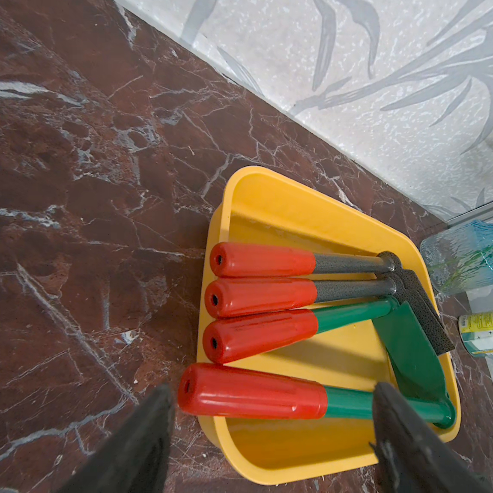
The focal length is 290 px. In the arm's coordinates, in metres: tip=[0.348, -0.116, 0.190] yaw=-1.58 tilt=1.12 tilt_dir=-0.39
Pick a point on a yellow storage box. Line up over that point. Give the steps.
Yellow storage box: at (264, 473)
Going straight down, the gripper lands at: (130, 406)
Error right in the image ≈ 0.075 m
Error up in the image ≈ -0.037 m
Image right, in the arm's axes = (cos(yaw), sin(yaw)) = (cos(-1.58), sin(-1.58)) = (-0.009, -1.000)
Image up, in the arm's axes = (-sin(yaw), cos(yaw)) = (1.000, -0.009)
Move = error right × image right + error up × image up = 0.075 × (-0.009, -1.000) + (-0.037) × (1.000, -0.009) = (-0.038, -0.075) m
Target = tip + move = (0.348, -0.116) + (-0.038, -0.075) = (0.310, -0.191) m
Distance to move = √((-0.038)² + (-0.075)²) = 0.084 m
Already lined up (within 0.02 m)? 0.084 ≥ 0.02, so no
